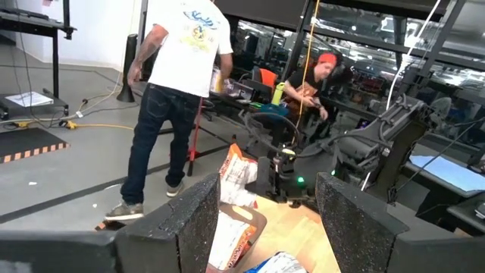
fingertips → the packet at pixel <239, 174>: 16.1 in.
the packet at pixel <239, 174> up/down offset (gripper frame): Down: 7.4 in.
